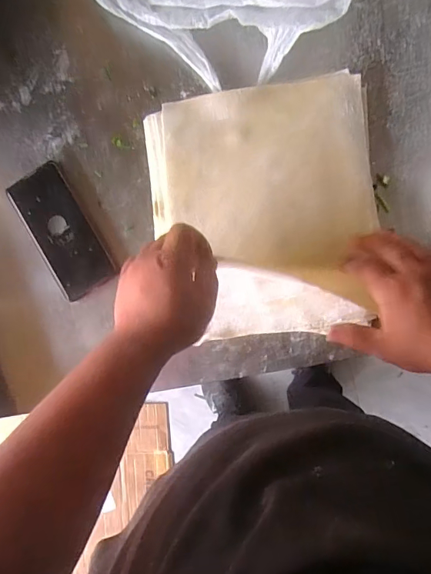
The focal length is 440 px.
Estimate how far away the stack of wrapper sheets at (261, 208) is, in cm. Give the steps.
Opposite edges: (261, 85), (261, 334)
True size ≈ 28.5 cm
Size in pixels = 334 − 85 = 249 px
Depth = focal length × true size ÷ size in pixels = 440 × 28.5 ÷ 249 = 50.4 cm
